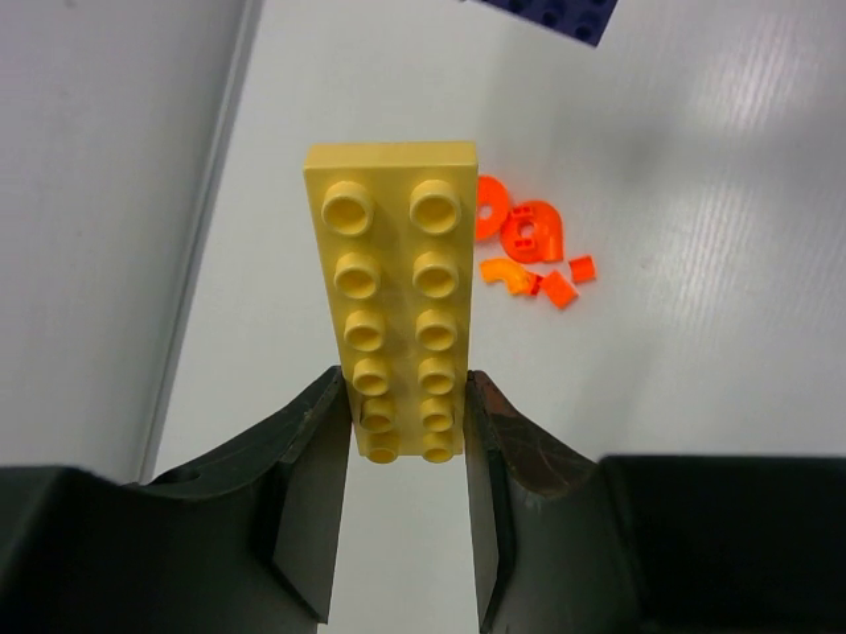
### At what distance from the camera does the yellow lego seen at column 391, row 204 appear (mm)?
98 millimetres

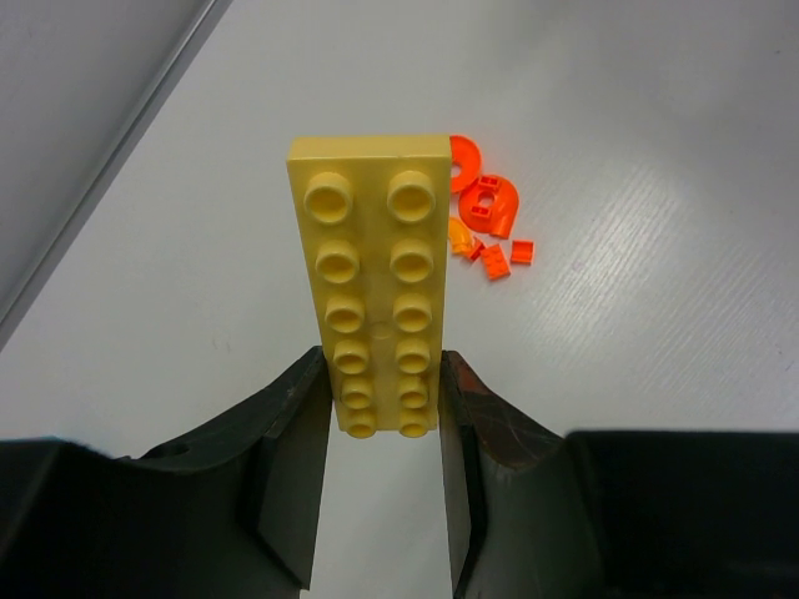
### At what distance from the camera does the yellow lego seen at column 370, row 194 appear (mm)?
98 millimetres

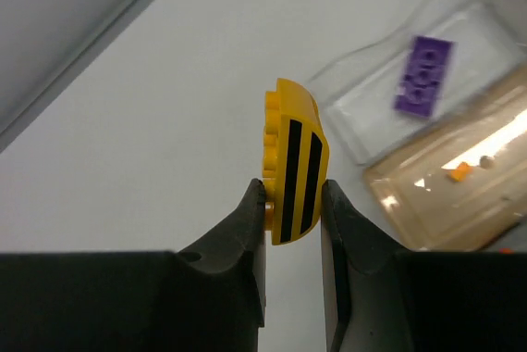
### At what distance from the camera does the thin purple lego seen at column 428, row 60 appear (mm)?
287 millimetres

